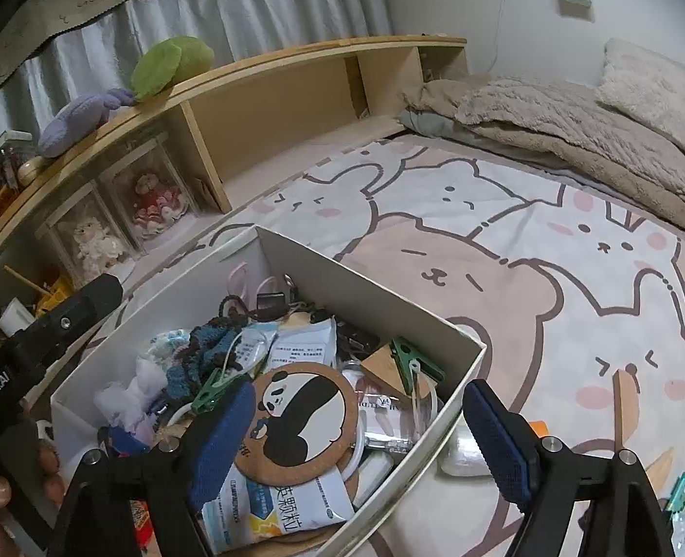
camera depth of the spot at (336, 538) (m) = 0.102
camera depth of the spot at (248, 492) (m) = 0.144
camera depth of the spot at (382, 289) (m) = 0.216
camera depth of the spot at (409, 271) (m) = 0.397
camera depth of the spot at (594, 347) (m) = 0.242
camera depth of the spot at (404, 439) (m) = 0.177
